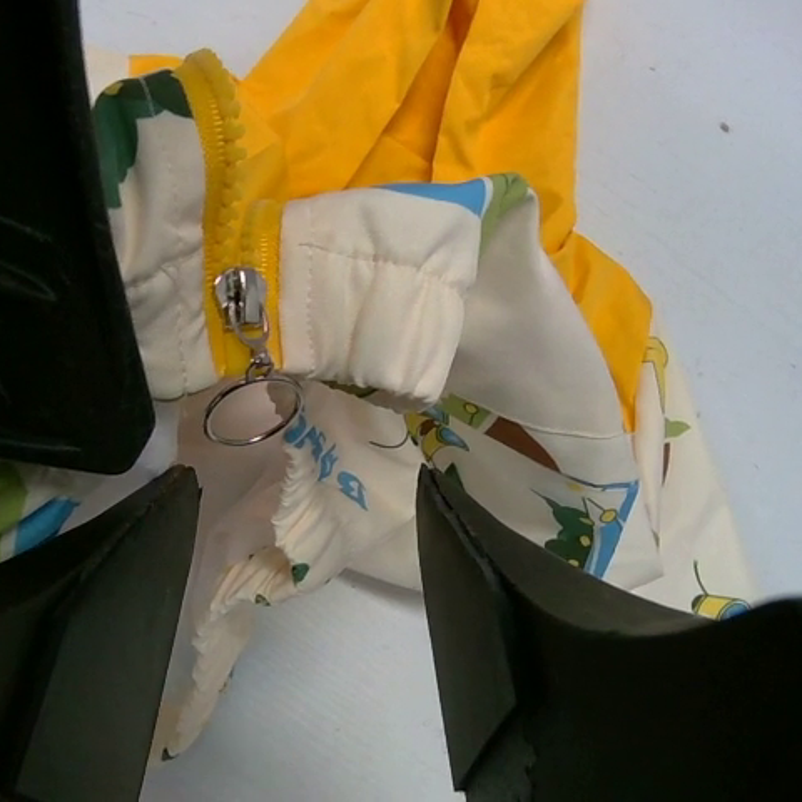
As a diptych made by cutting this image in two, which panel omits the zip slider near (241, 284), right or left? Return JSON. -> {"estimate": "right"}
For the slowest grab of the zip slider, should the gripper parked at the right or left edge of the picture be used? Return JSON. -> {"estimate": "right"}
